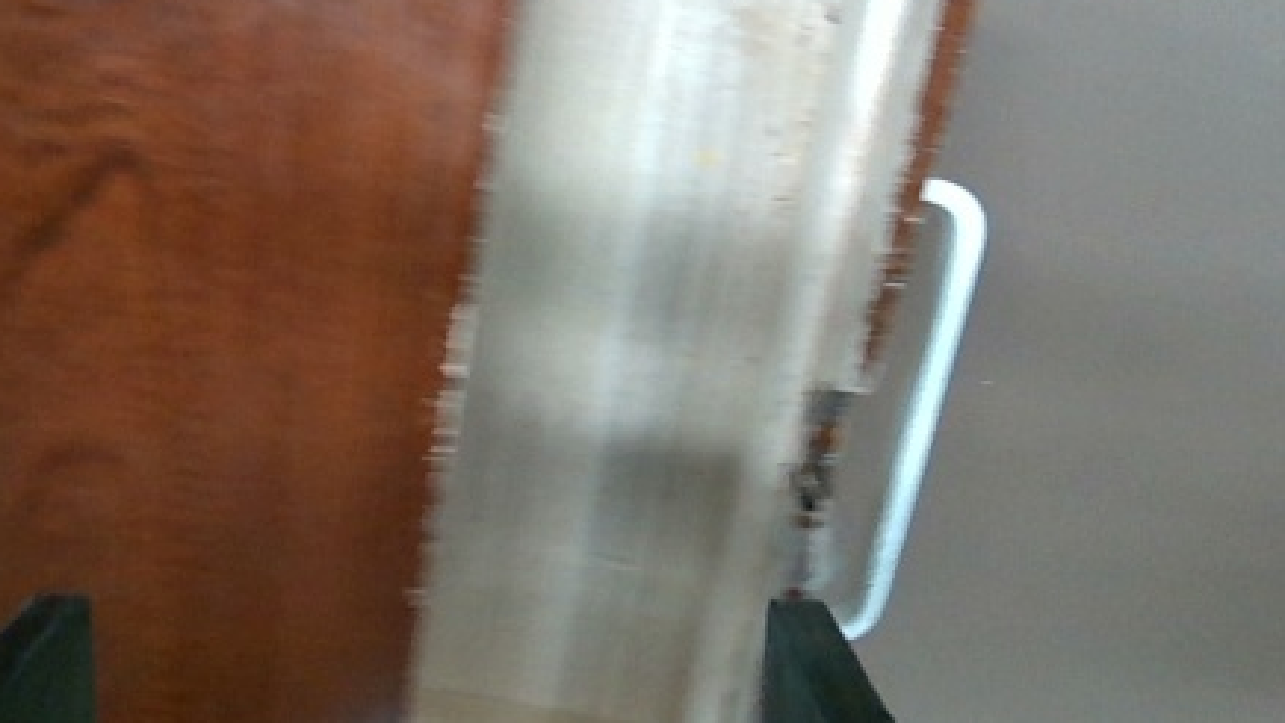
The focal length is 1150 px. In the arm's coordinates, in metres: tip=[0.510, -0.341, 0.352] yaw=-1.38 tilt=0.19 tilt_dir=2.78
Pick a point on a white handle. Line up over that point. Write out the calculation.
White handle: at (902, 470)
Spot straight below the gripper: (540, 216)
Offset right in the picture ≈ 0.122 m
Offset up in the picture ≈ -0.081 m
Picture right, in the arm's axes = (cos(yaw), sin(yaw)) = (cos(-1.38), sin(-1.38)) = (0.190, -0.982)
Picture up, in the arm's axes = (-sin(yaw), cos(yaw)) = (0.982, 0.190)
Move = offset right * picture right + offset up * picture up = 0.122 * (0.190, -0.982) + (-0.081) * (0.982, 0.190) = (-0.056, -0.135) m
Goal = tip + move = (0.510, -0.341) + (-0.056, -0.135) = (0.454, -0.476) m
Length of the move = sqrt((-0.056)^2 + (-0.135)^2) = 0.146 m
Lined up already (within 0.02 m)? 0.146 >= 0.02, so no
